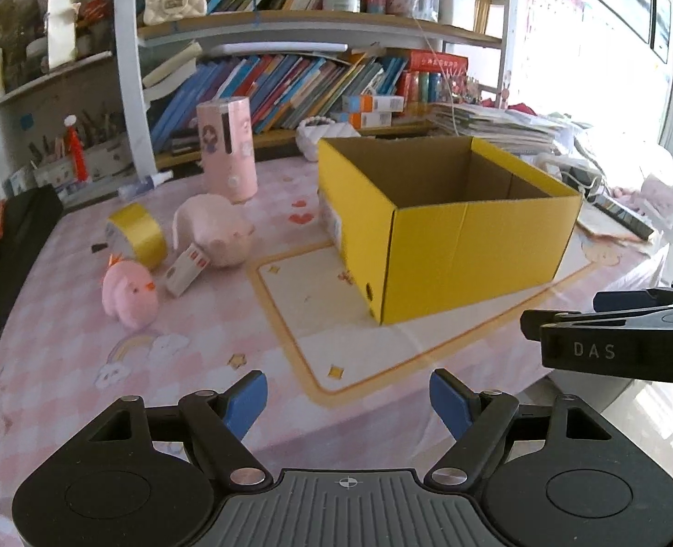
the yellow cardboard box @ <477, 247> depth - 0.284 metres
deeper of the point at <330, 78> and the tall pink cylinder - The point at <330, 78>
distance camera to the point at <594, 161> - 1.180 metres
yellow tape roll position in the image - <136, 235>
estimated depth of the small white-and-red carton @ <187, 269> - 0.339 metres
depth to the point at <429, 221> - 0.252 metres
